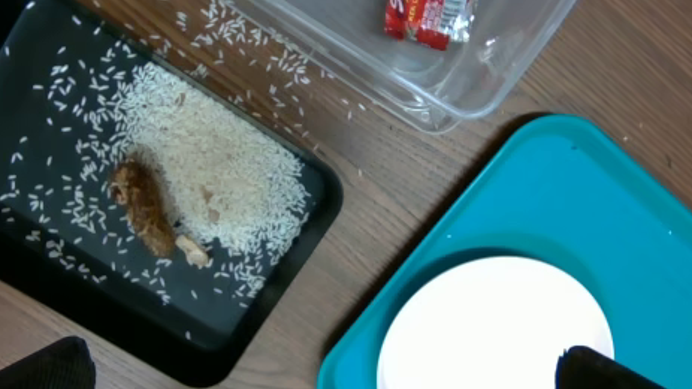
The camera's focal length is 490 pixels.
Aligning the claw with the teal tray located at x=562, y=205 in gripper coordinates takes 18.3 centimeters right and 10.3 centimeters down.
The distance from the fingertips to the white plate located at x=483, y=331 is 32.6 centimeters.
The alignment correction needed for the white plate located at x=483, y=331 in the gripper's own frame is 12.3 centimeters right and 19.7 centimeters down.
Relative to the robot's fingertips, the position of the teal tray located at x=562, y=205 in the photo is higher.
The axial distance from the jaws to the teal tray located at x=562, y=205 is 26.5 centimeters.
